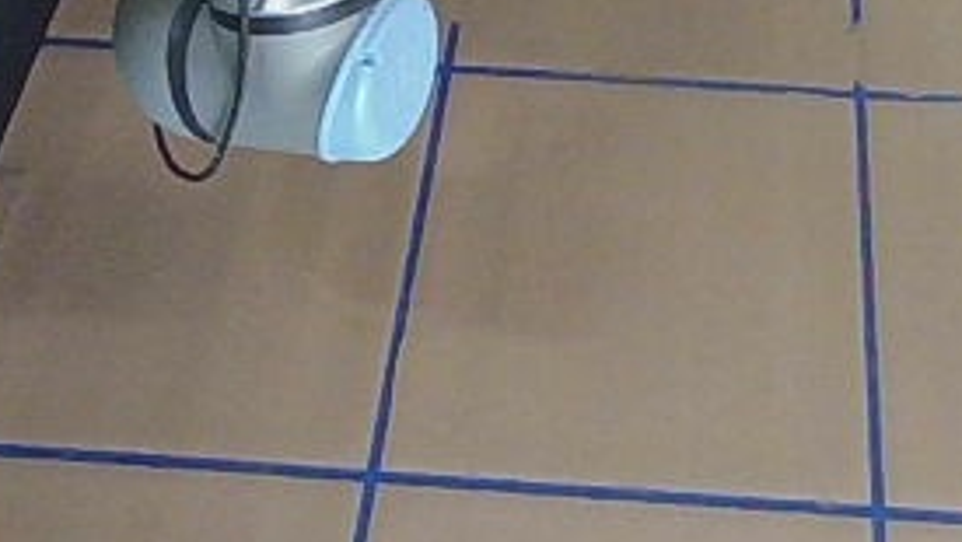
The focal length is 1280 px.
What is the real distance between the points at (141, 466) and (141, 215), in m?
0.237
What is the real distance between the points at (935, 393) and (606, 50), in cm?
44.9
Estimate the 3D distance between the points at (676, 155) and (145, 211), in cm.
48.6
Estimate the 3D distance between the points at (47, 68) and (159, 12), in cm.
46.1
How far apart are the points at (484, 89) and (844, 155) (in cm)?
34.8
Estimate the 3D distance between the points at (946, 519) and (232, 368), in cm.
59.1
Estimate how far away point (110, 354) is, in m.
1.084
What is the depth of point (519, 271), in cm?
112.5
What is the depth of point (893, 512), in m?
1.003
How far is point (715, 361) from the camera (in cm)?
107.8
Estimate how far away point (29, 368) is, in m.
1.071
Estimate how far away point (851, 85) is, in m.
1.242
